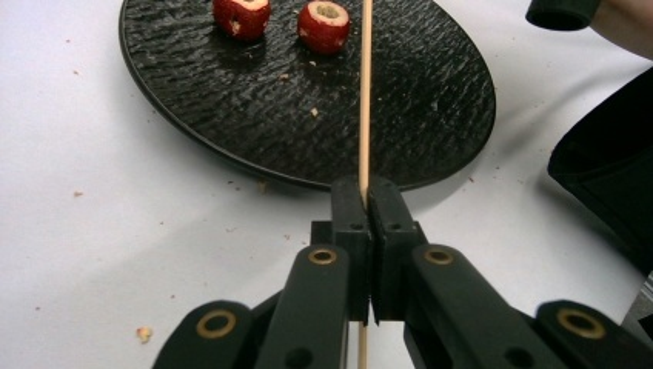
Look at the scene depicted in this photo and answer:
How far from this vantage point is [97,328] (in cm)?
10.9

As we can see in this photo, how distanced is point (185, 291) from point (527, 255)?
0.525ft

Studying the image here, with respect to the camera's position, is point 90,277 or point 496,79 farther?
point 496,79

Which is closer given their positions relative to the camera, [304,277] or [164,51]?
[304,277]

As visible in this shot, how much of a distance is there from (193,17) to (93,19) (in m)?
0.06

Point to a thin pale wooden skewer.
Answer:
(365, 93)

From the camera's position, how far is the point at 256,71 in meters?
0.18

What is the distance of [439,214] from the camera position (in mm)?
169

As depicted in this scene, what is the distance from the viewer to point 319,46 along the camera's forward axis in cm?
19.4

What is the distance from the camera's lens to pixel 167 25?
16.8 cm

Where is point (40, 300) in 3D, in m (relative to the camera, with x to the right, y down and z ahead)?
(-0.094, 0.038, 0.109)

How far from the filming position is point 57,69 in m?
0.16

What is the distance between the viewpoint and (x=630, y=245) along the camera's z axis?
180 mm

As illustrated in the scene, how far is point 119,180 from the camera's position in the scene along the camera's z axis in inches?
5.40

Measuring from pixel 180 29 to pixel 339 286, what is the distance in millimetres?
167

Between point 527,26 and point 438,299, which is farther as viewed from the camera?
point 527,26

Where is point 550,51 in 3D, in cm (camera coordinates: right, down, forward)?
(20.3, -12.1, 30.1)
